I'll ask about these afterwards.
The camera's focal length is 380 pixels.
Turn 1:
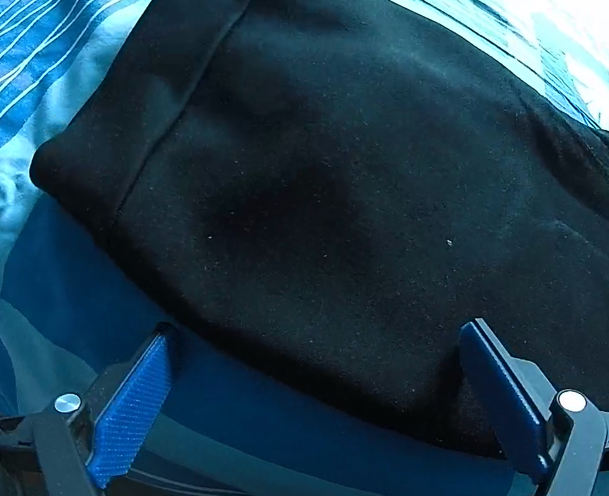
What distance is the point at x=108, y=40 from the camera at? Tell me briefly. 150 mm.
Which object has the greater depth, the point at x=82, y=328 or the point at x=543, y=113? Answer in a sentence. The point at x=543, y=113 is deeper.
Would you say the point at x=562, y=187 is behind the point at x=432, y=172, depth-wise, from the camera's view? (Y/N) Y
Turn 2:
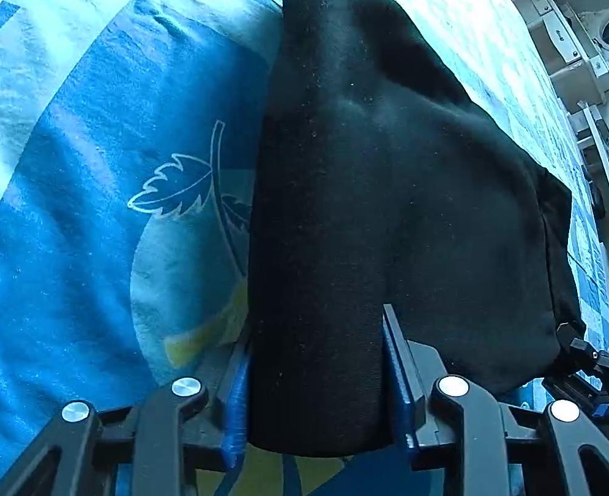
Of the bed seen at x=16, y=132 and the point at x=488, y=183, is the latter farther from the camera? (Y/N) Y
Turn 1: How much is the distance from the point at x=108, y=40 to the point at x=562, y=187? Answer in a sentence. I get 257 mm.
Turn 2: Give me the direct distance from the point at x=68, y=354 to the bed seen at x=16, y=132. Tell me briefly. Looks like 71 mm.
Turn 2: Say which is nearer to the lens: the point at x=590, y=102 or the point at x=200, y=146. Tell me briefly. Closer: the point at x=200, y=146
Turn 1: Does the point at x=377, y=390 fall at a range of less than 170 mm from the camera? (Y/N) Y
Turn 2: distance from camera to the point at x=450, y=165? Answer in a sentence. The point at x=450, y=165 sits about 182 mm away.
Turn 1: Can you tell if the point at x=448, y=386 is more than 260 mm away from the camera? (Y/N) N
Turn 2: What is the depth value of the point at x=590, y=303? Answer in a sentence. The camera is 533 mm from the point at x=590, y=303.
